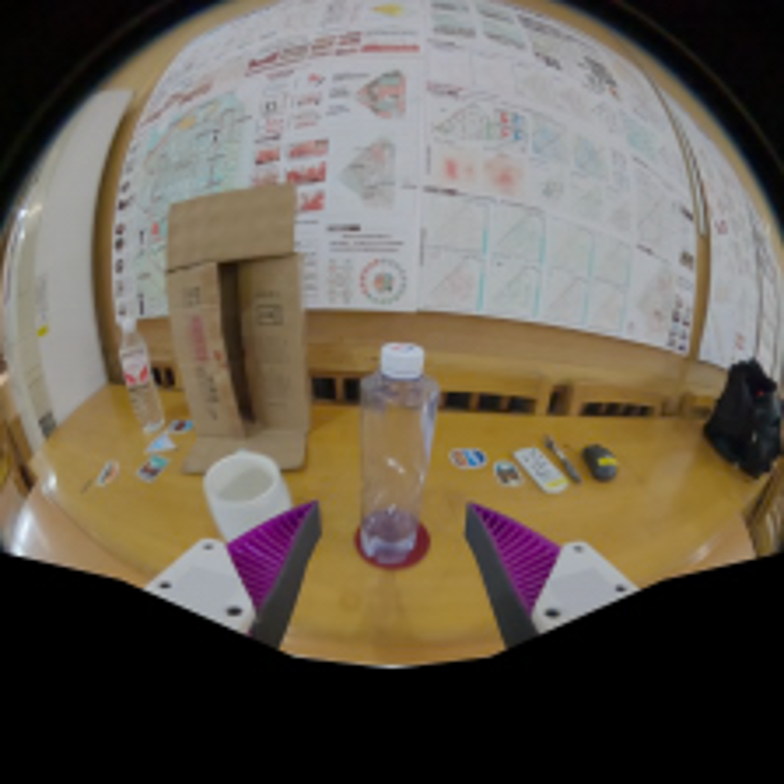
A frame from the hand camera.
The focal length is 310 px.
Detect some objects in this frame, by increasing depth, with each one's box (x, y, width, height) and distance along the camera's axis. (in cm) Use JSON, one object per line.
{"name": "clear plastic bottle", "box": [360, 343, 81, 221], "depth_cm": 21.8}
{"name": "white cup", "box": [203, 452, 87, 90], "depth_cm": 31.5}
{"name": "red round coaster", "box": [354, 525, 76, 45], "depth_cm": 32.1}
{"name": "sticker", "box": [136, 455, 32, 28], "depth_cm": 36.7}
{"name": "black computer mouse", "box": [581, 444, 35, 39], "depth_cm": 42.6}
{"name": "clear plastic bottle", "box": [119, 318, 45, 116], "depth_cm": 43.8}
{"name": "sticker", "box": [147, 434, 28, 18], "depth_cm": 44.5}
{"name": "sticker", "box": [494, 462, 28, 24], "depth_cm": 44.9}
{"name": "cardboard box", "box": [168, 186, 144, 286], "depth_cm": 46.3}
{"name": "sticker", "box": [448, 448, 38, 21], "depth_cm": 48.6}

